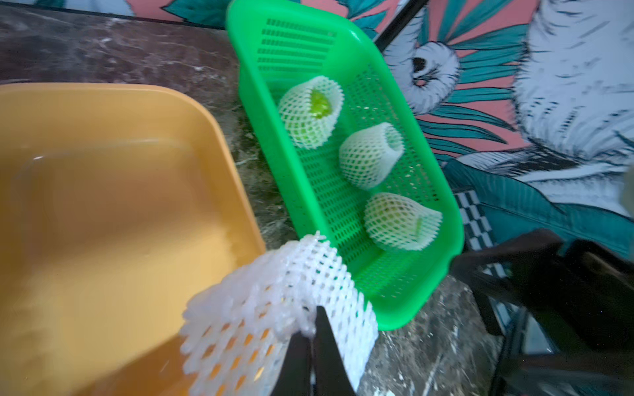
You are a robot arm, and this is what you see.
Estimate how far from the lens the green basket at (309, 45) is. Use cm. 34.4 centimetres.
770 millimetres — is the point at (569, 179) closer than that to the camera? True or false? True.
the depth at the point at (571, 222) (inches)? 18.5 inches.
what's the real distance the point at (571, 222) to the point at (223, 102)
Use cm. 71.3 centimetres.
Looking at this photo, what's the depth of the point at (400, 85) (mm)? 643 millimetres.
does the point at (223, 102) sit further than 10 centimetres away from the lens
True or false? True.
